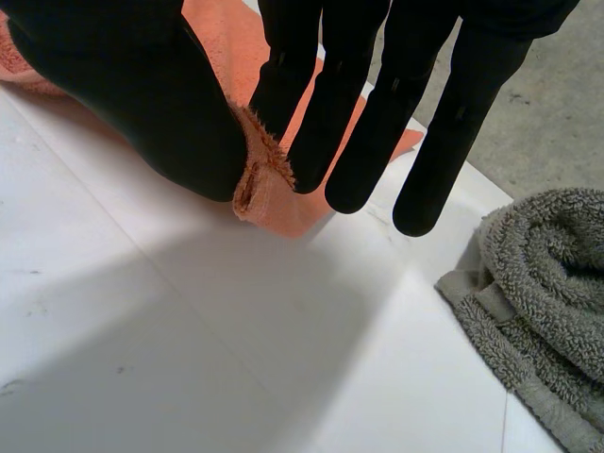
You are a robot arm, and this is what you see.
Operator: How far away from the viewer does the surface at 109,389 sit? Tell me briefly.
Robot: The depth is 99 mm.
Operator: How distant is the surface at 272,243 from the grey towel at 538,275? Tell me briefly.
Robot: Just about 136 mm.
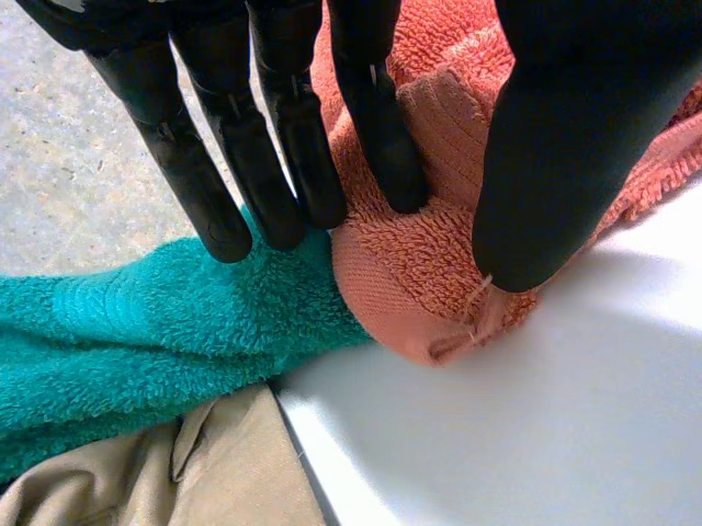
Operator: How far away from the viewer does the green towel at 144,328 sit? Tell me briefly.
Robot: The depth is 143 mm.
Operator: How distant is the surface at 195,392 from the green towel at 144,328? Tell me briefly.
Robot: Just about 28 mm.
